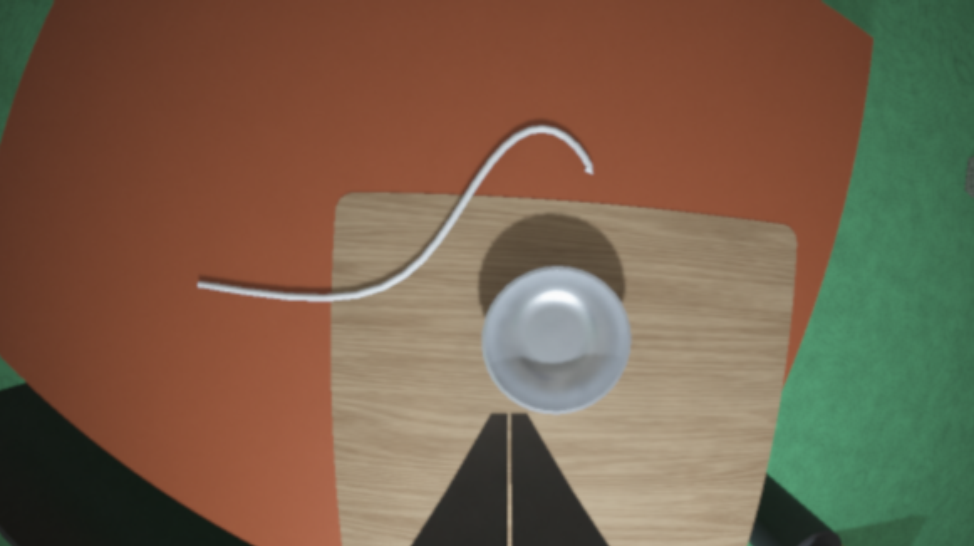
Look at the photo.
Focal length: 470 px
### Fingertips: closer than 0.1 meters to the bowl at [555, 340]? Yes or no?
No.

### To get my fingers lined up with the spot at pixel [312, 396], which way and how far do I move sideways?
Left 19.1 centimeters.

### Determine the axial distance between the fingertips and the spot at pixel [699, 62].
Roughly 26.4 centimeters.

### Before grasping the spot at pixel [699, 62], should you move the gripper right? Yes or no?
Yes.

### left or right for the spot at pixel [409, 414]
Left.

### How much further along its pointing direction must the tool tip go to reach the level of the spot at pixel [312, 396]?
Roughly 26.2 centimeters.

